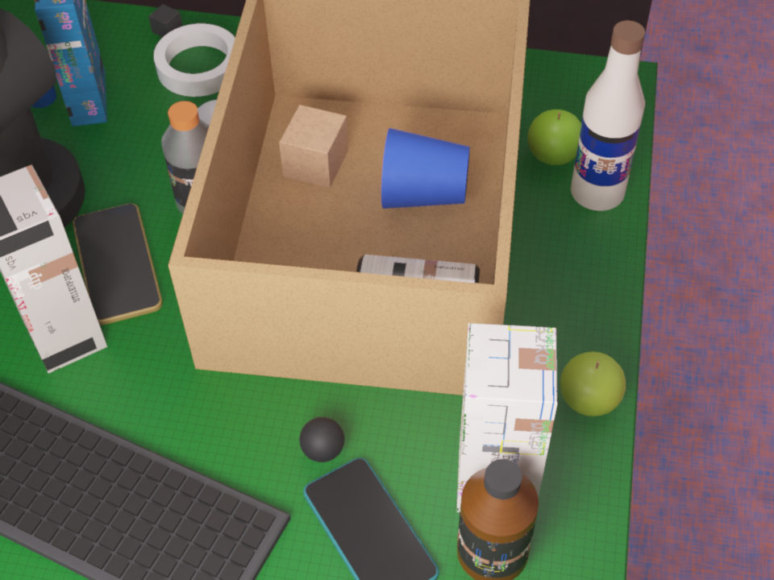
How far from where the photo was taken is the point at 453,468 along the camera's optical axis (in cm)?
111.9

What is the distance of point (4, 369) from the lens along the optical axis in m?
1.191

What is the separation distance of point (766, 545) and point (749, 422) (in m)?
0.208

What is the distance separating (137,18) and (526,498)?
858 mm

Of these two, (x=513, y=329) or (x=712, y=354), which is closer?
(x=513, y=329)

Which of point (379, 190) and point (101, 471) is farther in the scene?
point (379, 190)

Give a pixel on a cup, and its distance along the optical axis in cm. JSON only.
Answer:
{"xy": [422, 171], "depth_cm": 124.3}

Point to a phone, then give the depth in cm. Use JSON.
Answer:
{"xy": [368, 525], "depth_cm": 107.6}

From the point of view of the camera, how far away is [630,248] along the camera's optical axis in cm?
127.3

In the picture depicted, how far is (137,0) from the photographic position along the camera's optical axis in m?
2.001

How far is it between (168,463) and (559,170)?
1.808 ft

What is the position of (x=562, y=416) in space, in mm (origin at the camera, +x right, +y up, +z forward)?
(170, -123, 1151)

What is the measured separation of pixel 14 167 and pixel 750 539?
45.91 inches

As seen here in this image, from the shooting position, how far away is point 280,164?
1.348 metres

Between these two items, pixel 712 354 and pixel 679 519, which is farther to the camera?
pixel 712 354

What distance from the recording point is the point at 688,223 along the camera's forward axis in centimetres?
210.3

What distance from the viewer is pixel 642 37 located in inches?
44.58

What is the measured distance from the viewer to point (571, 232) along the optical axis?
1287 mm

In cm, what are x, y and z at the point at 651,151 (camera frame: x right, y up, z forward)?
(30.3, 15.8, 135.7)
